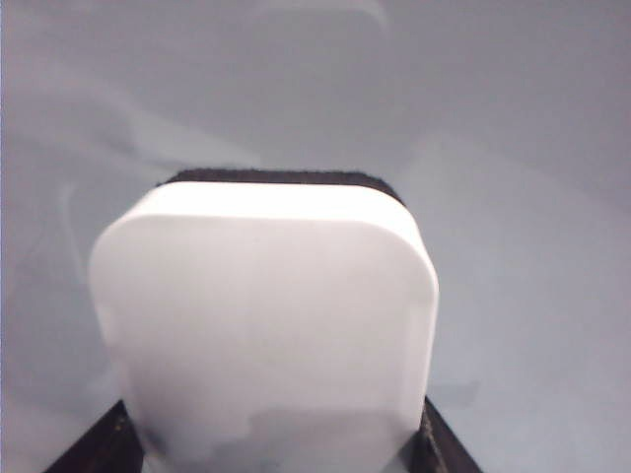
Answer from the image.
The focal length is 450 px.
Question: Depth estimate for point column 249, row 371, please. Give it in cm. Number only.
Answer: 8.4

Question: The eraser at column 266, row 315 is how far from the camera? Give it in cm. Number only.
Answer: 7.9

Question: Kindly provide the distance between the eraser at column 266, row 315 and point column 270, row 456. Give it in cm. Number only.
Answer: 3.3

